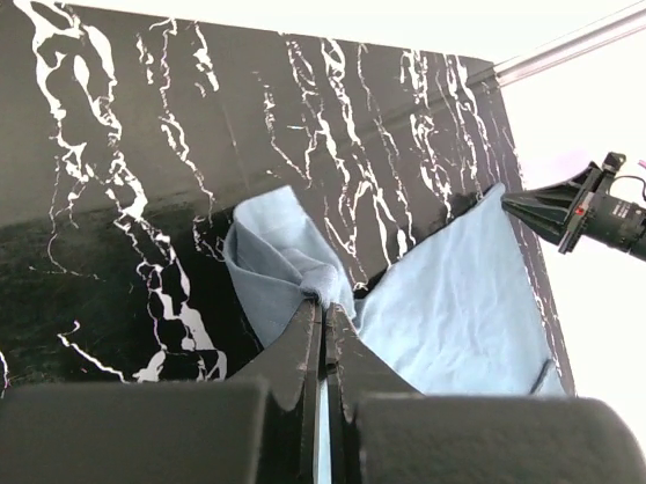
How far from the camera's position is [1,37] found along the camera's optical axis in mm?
209

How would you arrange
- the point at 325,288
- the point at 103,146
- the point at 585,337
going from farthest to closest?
the point at 585,337 → the point at 103,146 → the point at 325,288

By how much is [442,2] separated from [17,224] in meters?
0.362

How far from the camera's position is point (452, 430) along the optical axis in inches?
1.25

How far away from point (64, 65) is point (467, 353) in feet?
1.313

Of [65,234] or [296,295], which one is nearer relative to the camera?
[296,295]

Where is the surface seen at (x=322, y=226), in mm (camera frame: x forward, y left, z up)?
(338, 0, 11)

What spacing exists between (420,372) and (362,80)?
0.859 feet

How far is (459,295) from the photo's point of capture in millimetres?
454

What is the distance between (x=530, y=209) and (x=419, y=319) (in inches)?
10.27

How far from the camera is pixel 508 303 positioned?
1.797ft

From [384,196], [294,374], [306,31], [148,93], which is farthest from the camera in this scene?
[384,196]

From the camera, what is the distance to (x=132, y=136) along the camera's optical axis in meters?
0.245

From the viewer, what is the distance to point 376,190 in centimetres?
39.6

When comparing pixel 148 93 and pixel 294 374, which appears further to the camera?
pixel 148 93

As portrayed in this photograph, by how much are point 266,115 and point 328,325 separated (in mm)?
230

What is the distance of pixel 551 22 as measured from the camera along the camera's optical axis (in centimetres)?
54.8

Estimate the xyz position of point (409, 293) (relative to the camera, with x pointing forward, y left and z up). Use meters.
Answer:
(0.392, -0.075, -0.045)

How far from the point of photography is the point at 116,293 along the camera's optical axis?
0.735ft

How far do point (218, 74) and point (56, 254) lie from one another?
15.2 cm

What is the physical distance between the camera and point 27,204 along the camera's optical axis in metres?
0.204

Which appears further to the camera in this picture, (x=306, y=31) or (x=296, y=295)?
(x=306, y=31)

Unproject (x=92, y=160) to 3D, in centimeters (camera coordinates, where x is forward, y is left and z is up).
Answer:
(22.7, 11.5, 4.1)
